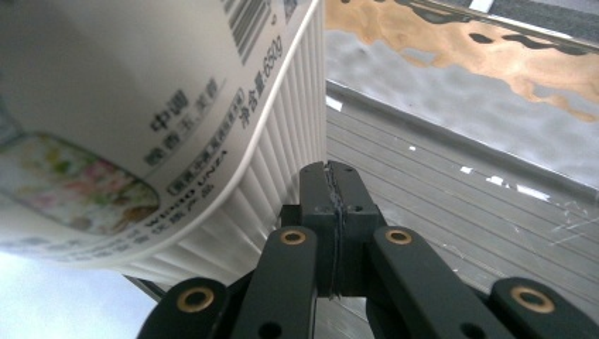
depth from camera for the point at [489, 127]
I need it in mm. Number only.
170

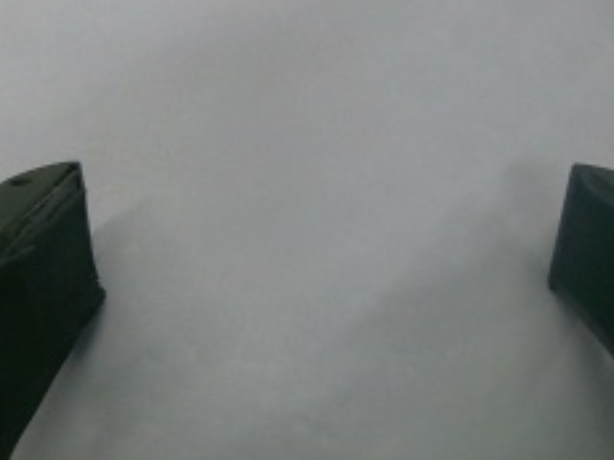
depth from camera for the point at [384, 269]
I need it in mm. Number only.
106

